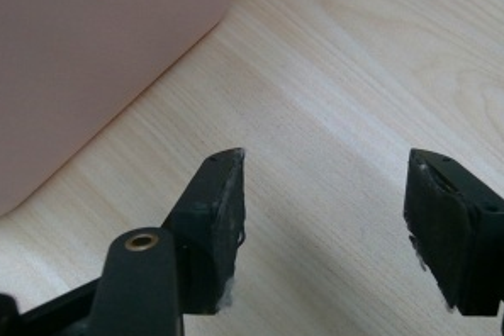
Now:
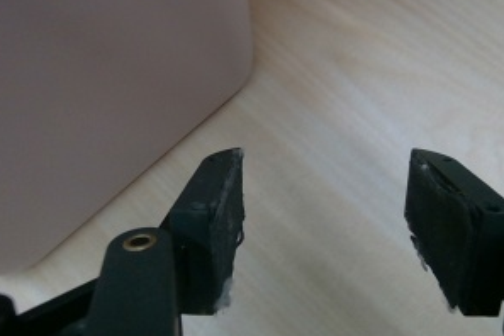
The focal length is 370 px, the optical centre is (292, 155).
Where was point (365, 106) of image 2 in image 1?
[353, 48]
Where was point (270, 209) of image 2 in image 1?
[258, 145]
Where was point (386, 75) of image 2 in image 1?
[372, 20]
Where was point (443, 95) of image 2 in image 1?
[429, 40]
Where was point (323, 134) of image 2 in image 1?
[311, 74]
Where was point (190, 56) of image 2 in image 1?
out of view
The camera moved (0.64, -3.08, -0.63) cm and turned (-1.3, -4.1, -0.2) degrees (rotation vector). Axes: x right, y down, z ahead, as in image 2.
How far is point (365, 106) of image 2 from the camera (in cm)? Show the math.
Same point in image 1: (353, 48)
Lens distortion: small
Corrected for the turn = (353, 48) rotated by (1.3, 4.1, 0.2) degrees = (381, 37)
Parallax in y = 37 - 106 = -69 px
Pixels from centre = 37 - 155 = -118 px
Depth = (focal length * move down - pixels from centre * move ahead) / parallax = (370 * (-3.08) - (-118) * (-0.63)) / (-69) = (-1139.6 - 74.34) / (-69) = -1213.94 / (-69) = 17.6 cm
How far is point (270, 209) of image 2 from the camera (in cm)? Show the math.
Same point in image 1: (258, 145)
Lens distortion: small
Corrected for the turn = (258, 145) rotated by (1.3, 4.1, 0.2) degrees = (285, 137)
Parallax in y = 137 - 209 = -72 px
Pixels from centre = 137 - 155 = -18 px
Depth = (focal length * move down - pixels from centre * move ahead) / parallax = (370 * (-3.08) - (-18) * (-0.63)) / (-72) = (-1139.6 - 11.34) / (-72) = -1150.94 / (-72) = 16.0 cm
